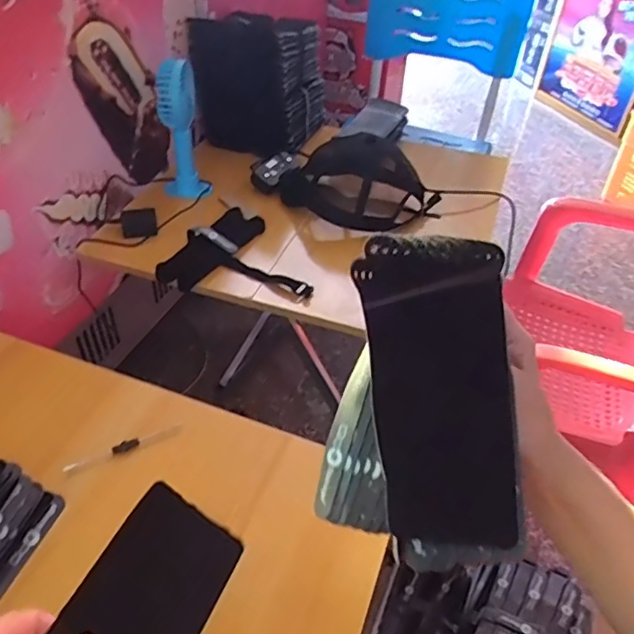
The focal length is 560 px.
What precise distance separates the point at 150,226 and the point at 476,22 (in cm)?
96.9

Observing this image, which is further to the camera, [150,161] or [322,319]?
[150,161]

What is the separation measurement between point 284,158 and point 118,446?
0.673 m

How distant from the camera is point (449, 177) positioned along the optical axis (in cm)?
133.6

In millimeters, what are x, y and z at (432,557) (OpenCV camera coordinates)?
(73, 153, 363)

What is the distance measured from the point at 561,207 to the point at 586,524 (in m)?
0.862

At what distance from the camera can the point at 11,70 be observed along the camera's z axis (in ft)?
2.292

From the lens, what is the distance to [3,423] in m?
0.571

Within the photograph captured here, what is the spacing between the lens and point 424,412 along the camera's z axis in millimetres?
396

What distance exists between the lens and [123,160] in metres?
0.963

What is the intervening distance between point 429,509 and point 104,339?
40.65 inches

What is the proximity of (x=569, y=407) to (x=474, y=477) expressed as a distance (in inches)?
25.67

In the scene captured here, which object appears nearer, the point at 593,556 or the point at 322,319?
the point at 593,556

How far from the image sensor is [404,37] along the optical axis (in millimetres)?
1518

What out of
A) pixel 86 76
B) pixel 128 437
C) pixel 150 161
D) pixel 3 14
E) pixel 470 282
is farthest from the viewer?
pixel 150 161

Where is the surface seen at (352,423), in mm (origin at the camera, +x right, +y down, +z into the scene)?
(25, 76, 406)

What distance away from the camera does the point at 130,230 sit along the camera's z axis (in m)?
0.903

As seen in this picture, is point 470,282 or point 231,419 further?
point 231,419

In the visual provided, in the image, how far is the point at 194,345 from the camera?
146.4cm

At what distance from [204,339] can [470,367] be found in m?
1.145

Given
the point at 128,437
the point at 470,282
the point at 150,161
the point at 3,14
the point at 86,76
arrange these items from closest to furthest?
the point at 470,282 < the point at 128,437 < the point at 3,14 < the point at 86,76 < the point at 150,161

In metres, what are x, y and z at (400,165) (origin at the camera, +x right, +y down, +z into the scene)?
(0.143, -0.259, 0.969)

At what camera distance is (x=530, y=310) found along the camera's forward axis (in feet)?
3.957
